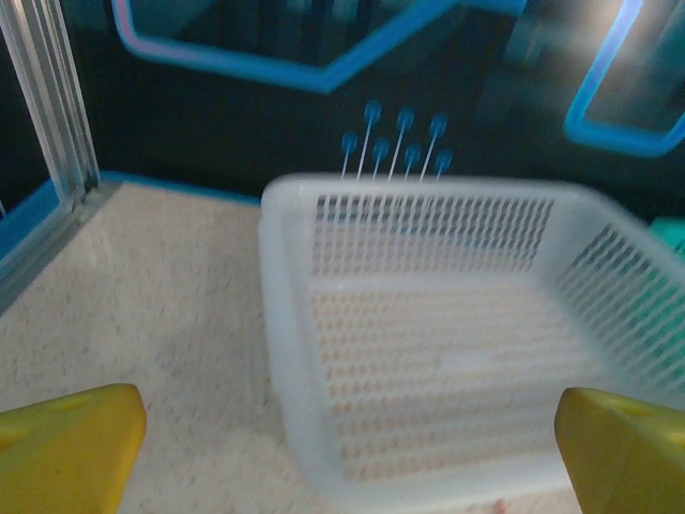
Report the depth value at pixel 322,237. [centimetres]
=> 38.1 centimetres
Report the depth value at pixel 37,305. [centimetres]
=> 34.2 centimetres
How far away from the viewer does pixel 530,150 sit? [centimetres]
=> 46.5 centimetres
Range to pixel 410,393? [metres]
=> 0.331 metres
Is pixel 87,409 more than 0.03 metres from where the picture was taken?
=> Yes
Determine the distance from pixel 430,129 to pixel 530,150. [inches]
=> 4.6 inches
